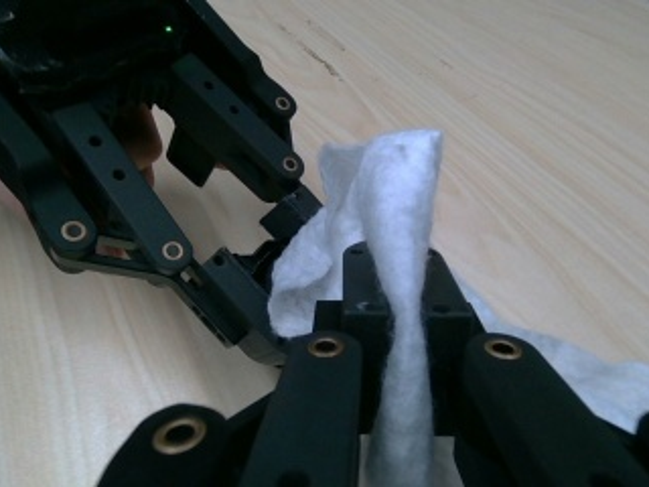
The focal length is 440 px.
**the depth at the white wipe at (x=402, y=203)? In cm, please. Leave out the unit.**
9.0

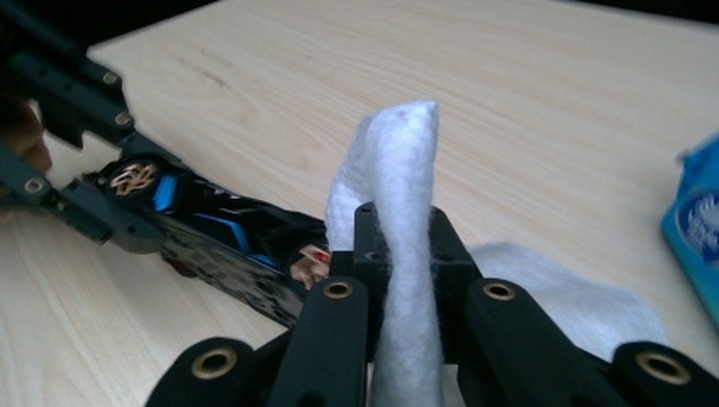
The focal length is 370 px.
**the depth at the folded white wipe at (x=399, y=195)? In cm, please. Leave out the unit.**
8.8

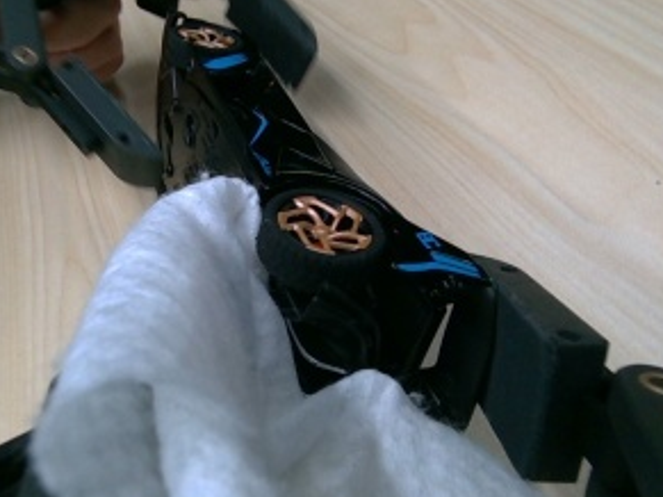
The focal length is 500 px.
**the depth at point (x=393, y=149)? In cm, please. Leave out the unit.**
18.7

